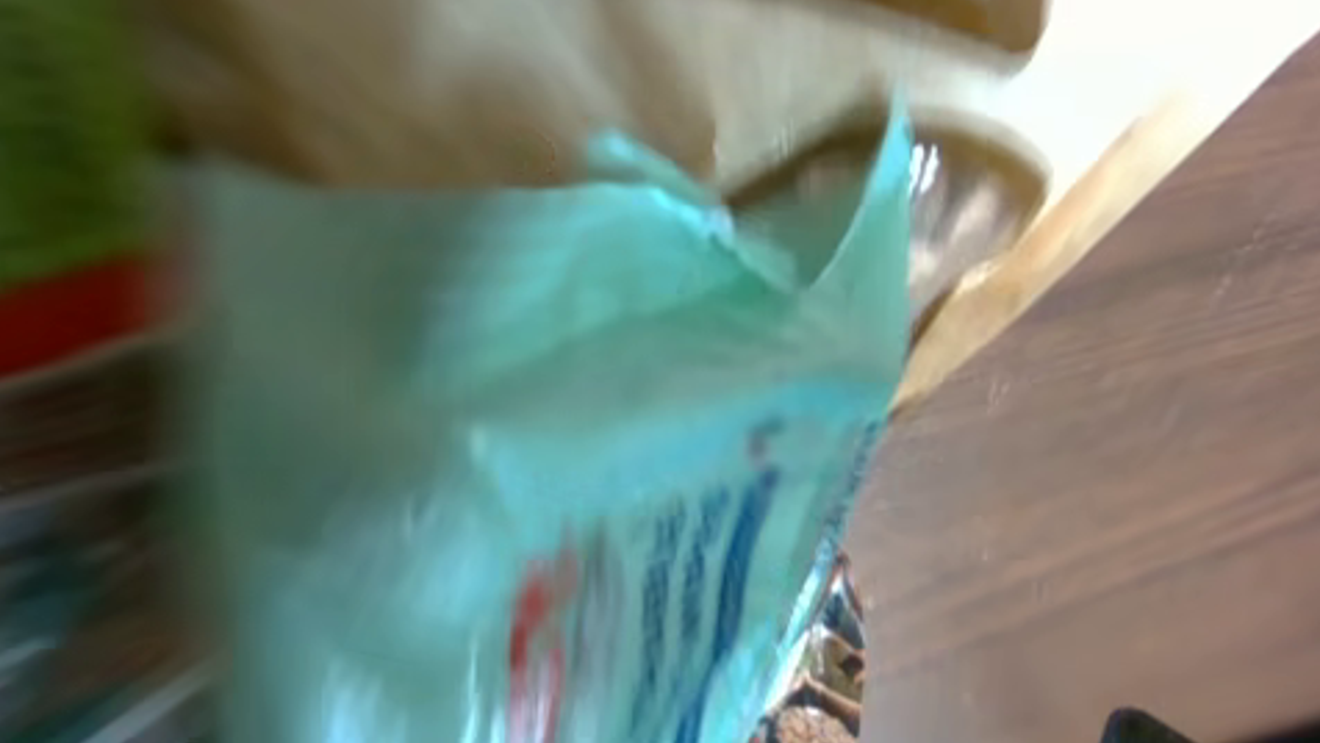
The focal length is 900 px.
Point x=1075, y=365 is 0 mm above the table.
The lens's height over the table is 125 mm.
